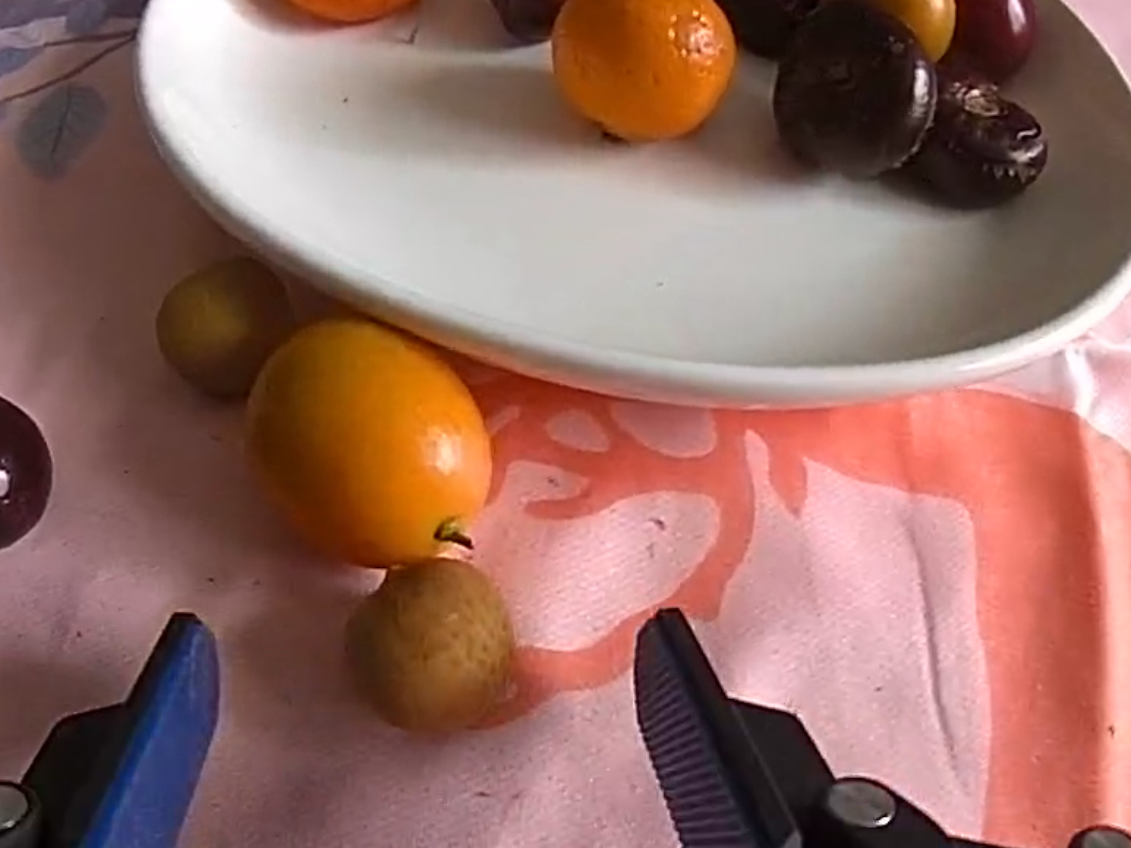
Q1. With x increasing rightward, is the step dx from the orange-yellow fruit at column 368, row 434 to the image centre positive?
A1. Yes

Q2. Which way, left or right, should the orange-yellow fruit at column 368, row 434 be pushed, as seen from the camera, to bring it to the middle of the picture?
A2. Right

